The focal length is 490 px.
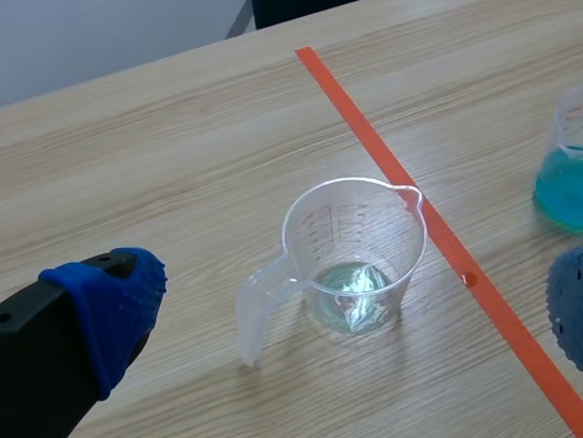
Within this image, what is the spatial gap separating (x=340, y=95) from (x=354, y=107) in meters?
0.024

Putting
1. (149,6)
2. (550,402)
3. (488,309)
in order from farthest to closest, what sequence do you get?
(149,6)
(488,309)
(550,402)

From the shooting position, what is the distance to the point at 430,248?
0.400 m

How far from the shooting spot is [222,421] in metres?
0.330

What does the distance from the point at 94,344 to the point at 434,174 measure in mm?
401

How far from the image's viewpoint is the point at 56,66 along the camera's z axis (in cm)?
94.7

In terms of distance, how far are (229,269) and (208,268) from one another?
0.059ft

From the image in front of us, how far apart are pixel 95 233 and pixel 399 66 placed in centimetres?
36.8

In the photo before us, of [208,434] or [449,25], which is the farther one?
[449,25]

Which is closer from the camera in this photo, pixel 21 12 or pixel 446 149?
pixel 446 149

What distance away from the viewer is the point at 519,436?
303mm

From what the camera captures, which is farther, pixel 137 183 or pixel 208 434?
pixel 137 183

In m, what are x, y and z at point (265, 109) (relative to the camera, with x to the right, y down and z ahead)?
(-0.027, -0.116, 0.525)

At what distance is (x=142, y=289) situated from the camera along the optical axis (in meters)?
0.105

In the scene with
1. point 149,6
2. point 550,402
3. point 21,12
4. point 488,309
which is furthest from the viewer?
point 149,6

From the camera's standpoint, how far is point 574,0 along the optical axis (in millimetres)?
605

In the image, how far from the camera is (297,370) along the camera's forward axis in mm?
347

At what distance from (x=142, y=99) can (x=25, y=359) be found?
1.689 feet

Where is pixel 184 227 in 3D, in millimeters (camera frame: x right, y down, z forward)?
(-95, 8, 437)

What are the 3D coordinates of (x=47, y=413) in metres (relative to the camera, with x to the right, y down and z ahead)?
(-0.041, 0.033, 0.081)

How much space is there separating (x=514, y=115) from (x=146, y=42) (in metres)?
0.857

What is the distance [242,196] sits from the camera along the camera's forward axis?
1.488 feet

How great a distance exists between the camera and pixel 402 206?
32.9 cm
